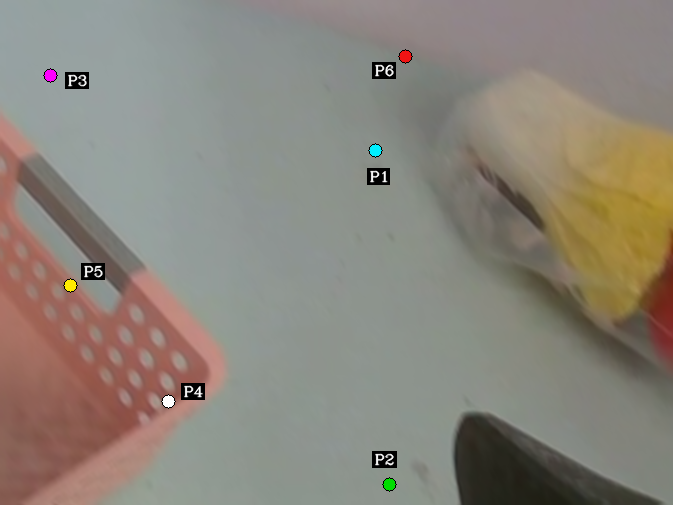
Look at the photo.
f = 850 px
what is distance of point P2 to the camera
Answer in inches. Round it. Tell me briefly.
I'd say 18 inches.

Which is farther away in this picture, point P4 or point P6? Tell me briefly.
Farther: point P6

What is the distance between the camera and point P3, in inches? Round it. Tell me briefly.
Point P3 sits about 22 inches away.

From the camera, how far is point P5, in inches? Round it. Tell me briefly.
15 inches from the camera.

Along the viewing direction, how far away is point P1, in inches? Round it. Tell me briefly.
Looks like 26 inches.

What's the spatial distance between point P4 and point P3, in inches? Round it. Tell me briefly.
It's about 11 inches.

